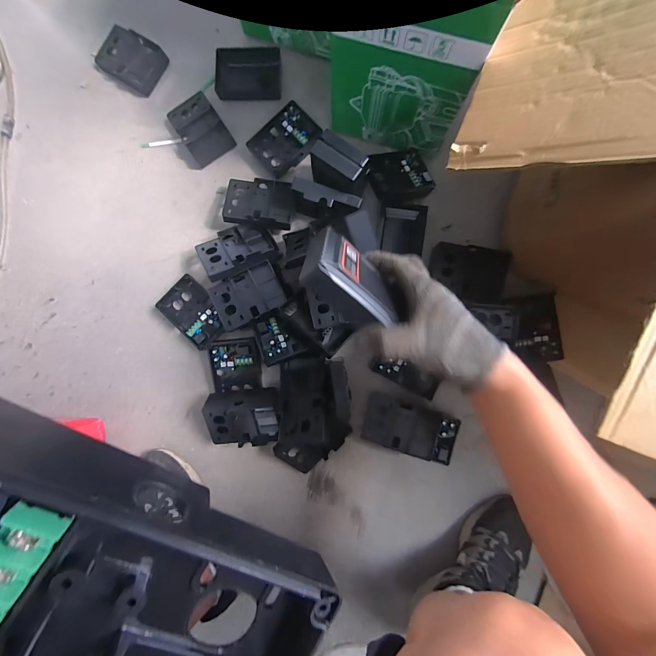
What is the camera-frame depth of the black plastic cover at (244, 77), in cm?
59.2
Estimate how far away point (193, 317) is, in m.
0.562
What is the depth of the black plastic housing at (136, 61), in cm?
60.4
